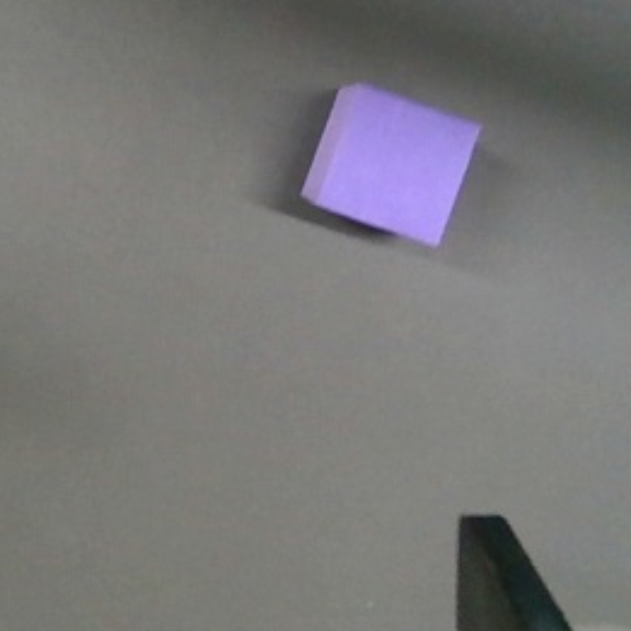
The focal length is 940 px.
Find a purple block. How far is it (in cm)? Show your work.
Location: (395, 155)
Opposite edges: (368, 225), (413, 103)
Apparent size = sqrt((413 - 368)^2 + (225 - 103)^2) = 130 px
True size: about 6.0 cm
Distance = focal length * true size / apparent size = 940 * 6.0 / 130 = 43.4 cm
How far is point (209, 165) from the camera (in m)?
0.493
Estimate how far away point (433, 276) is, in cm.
50.3
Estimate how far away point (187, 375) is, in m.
0.502
